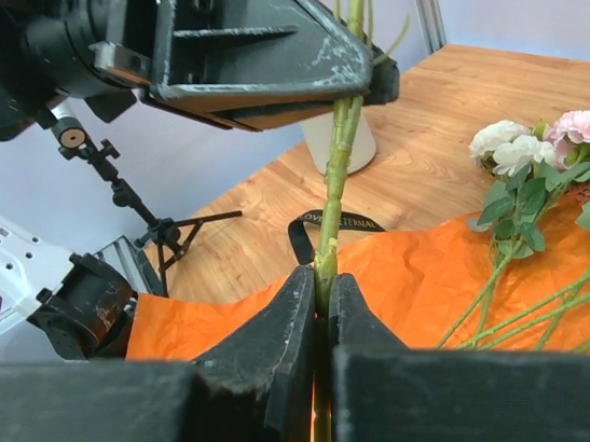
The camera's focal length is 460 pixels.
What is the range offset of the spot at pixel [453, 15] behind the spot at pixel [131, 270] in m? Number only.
0.142
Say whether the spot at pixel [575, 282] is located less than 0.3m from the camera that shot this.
no
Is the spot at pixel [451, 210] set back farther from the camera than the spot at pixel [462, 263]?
yes
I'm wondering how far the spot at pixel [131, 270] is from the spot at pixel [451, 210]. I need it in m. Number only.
0.489
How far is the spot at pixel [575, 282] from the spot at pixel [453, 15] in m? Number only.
0.688
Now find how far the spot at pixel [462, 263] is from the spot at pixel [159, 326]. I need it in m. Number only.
0.342
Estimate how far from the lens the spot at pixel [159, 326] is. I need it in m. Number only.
0.535
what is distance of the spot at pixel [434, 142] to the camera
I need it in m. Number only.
0.672
